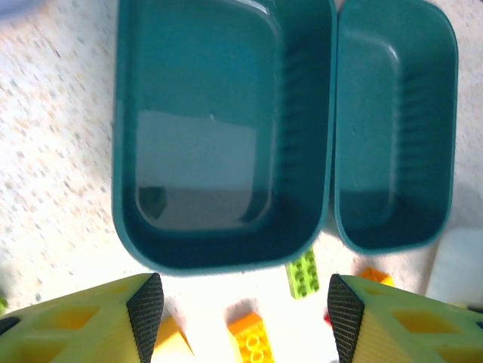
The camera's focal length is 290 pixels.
Q1. Passing an item from the spot of the orange lego at (374, 274) to the spot of the yellow lego at (249, 332), which image direction does it move: left or right?
A1. left

Q2. Say the orange lego at (374, 274) is blown rightward. Does it drift toward the edge or the middle of the image?
A2. the edge

